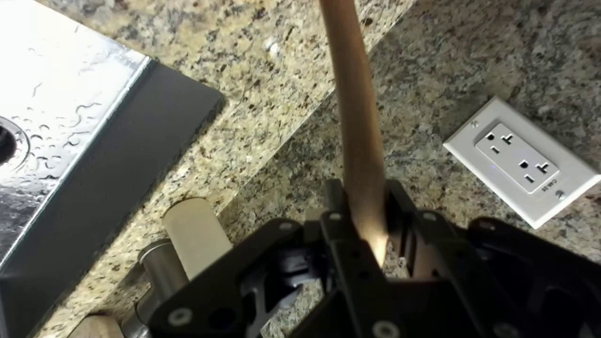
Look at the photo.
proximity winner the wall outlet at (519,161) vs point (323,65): The wall outlet at (519,161)
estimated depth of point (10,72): 37.1 centimetres
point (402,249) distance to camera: 14.0 centimetres
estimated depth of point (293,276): 12.1 centimetres
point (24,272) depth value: 53.3 centimetres
